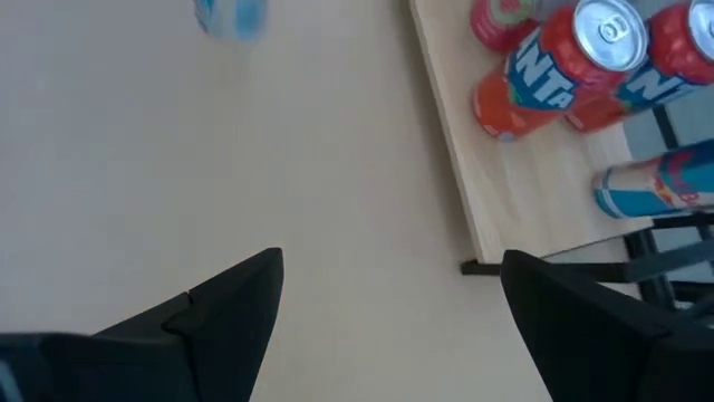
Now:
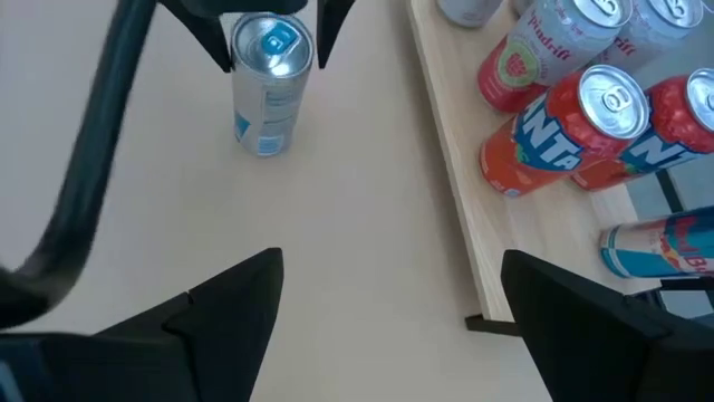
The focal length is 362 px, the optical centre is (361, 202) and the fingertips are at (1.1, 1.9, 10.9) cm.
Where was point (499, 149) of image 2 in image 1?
[491, 90]
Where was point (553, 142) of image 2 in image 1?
[547, 78]
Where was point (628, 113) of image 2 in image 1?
[625, 43]
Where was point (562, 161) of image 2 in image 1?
[556, 99]
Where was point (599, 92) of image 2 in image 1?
[595, 22]
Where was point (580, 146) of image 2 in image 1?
[575, 82]
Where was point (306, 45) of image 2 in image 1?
out of view
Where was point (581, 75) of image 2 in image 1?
[577, 5]
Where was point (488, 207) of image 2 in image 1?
[481, 153]
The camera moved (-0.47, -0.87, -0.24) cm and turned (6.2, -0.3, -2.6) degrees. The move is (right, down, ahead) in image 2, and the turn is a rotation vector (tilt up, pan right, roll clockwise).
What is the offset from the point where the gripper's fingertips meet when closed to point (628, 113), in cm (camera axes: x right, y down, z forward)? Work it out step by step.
Same point in image 1: (625, 43)
Lens distortion: small
Without the rotation = (625, 43) rotated by (-6.2, 0.3, 2.6) degrees = (624, 99)
Shift in y = 99 − 113 = -14 px
Pixels from centre = 99 − 202 = -103 px
Depth = (focal length × move down − pixels from centre × move ahead) ÷ shift = (362 × (-0.87) − (-103) × (-0.24)) ÷ (-14) = (-314.94 − 24.72) ÷ (-14) = -339.66 ÷ (-14) = 24.3 cm
Right of the camera ≈ 18.2 cm
Down from the camera ≈ -6.1 cm
From the fingertips = (right, down, depth) − fingertips = (18.2, -6.1, 24.3) − (1.1, 1.9, 10.9) = (17.1, -8.0, 13.4) cm
If I closed now, would that point be between the fingertips? no
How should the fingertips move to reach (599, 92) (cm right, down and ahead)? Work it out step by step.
Same point in image 1: (595, 22)
Lens distortion: small
Without the rotation = (595, 22) rotated by (-6.2, 0.3, 2.6) degrees = (594, 78)
Shift in y = 78 − 92 = -14 px
Pixels from centre = 78 − 202 = -124 px
Depth = (focal length × move down − pixels from centre × move ahead) ÷ shift = (362 × (-0.87) − (-124) × (-0.24)) ÷ (-14) = (-314.94 − 29.76) ÷ (-14) = -344.7 ÷ (-14) = 24.6 cm
Right of the camera ≈ 16.4 cm
Down from the camera ≈ -7.6 cm
From the fingertips = (right, down, depth) − fingertips = (16.4, -7.6, 24.6) − (1.1, 1.9, 10.9) = (15.3, -9.5, 13.7) cm
If I closed now, would that point be between the fingertips? no
